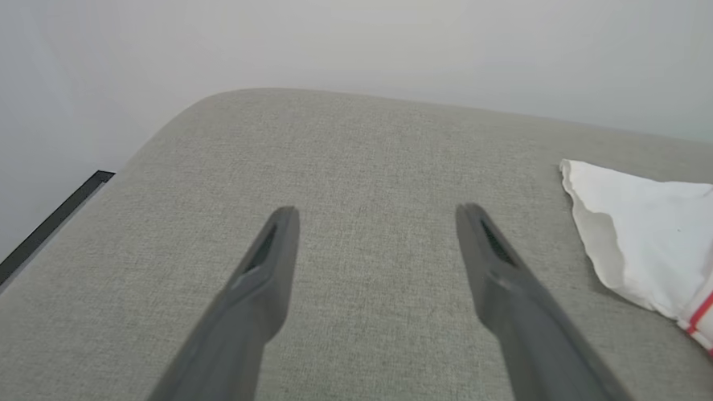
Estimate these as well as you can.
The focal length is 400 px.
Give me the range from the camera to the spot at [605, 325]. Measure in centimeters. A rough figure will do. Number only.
21
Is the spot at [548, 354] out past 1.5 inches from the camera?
Yes.
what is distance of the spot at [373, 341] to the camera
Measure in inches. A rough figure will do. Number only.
8
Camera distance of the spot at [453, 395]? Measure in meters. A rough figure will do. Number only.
0.19
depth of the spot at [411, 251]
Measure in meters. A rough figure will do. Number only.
0.26
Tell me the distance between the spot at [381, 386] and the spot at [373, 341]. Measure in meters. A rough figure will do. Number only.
0.02
